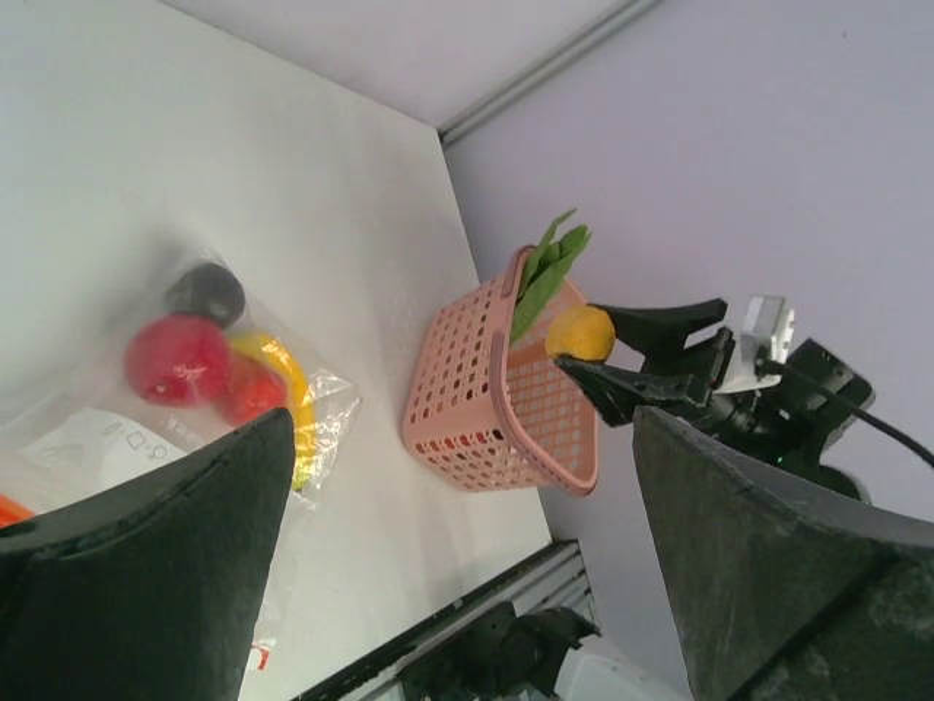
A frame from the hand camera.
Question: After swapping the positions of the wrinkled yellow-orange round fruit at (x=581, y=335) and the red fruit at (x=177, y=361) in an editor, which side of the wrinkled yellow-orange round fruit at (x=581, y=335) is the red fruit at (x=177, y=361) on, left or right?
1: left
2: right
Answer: 2

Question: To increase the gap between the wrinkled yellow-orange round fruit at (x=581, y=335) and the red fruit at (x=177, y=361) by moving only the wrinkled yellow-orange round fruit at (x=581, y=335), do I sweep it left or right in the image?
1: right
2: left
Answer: 1

